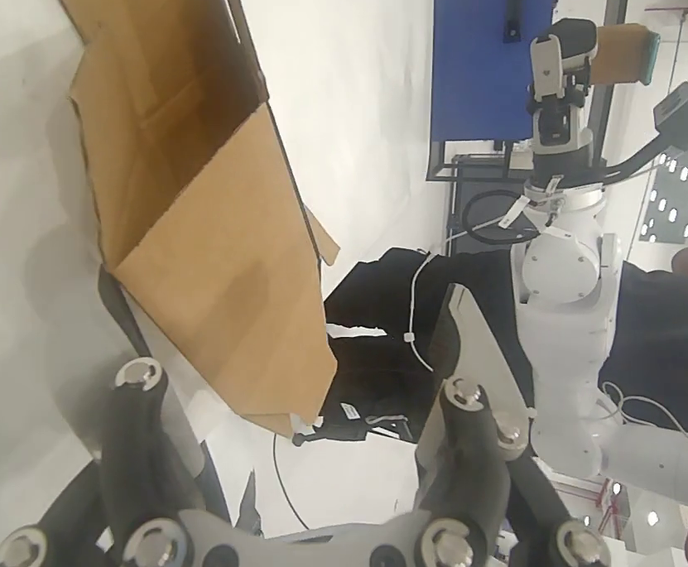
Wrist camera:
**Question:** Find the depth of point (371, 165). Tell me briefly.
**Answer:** That's 38 centimeters.

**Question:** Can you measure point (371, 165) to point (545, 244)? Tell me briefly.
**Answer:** Around 21 centimeters.

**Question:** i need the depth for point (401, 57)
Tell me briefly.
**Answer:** The camera is 43 centimeters from point (401, 57).

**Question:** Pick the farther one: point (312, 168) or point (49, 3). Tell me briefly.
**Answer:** Point (312, 168), I'd say.

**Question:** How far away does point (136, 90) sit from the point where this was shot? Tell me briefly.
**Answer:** It's about 14 centimeters away.

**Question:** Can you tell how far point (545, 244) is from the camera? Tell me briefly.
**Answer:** It's roughly 44 centimeters from the lens.

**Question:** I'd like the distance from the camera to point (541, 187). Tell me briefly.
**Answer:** Looks like 42 centimeters.

